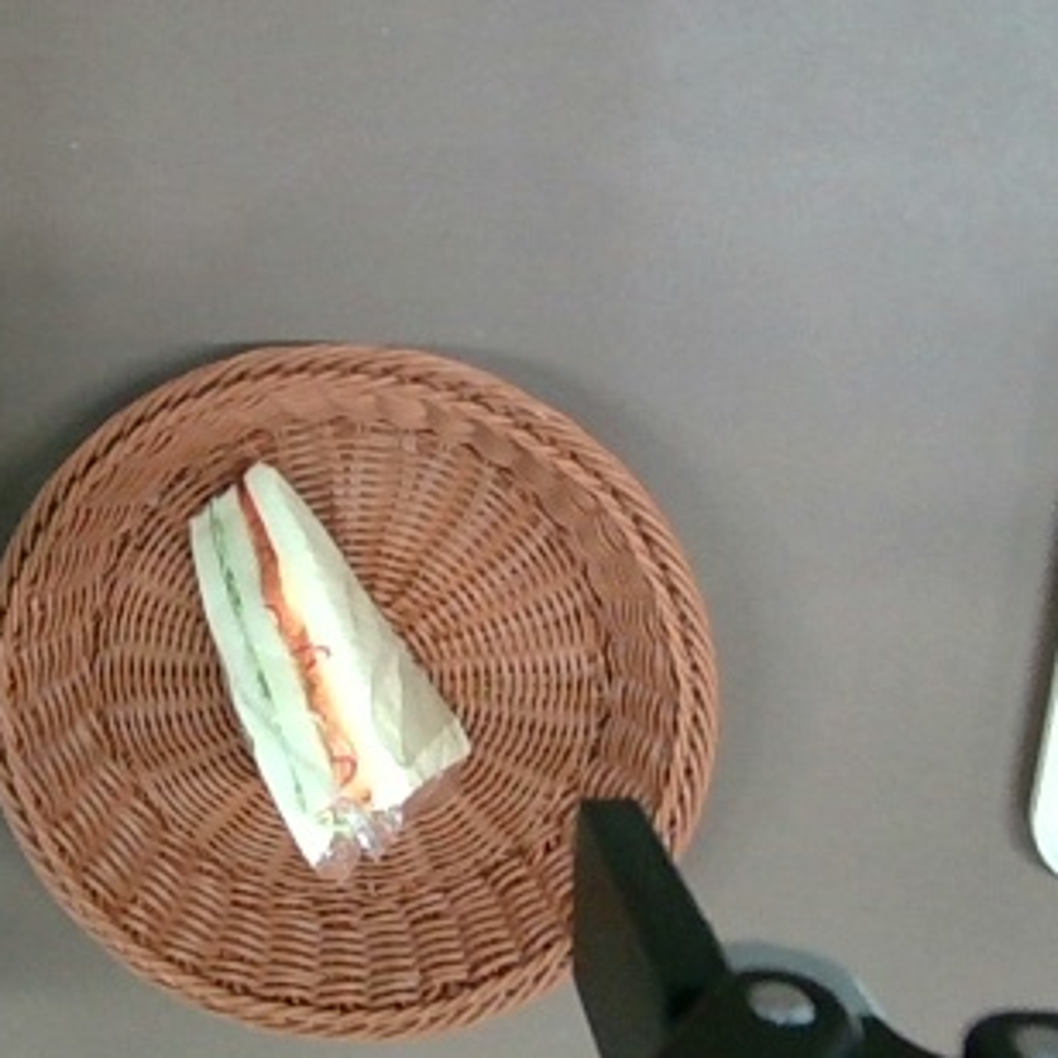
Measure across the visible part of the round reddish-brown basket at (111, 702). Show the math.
Physical span ≈ 29.0 cm
Opposite edges: (111, 947), (577, 428)
Span in the image = √((577 - 111)² + (947 - 428)²) = 698 px
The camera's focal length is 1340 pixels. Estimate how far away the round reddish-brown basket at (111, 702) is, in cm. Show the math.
Depth = focal length × physical span / span in the image = 1340 × 29.0 / 698 = 55.7 cm
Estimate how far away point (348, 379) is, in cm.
50.2
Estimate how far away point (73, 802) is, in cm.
56.0
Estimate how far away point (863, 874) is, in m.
0.586
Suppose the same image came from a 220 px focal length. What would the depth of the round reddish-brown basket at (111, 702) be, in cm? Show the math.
Depth = focal length × physical span / span in the image = 220 × 29.0 / 698 = 9.1 cm
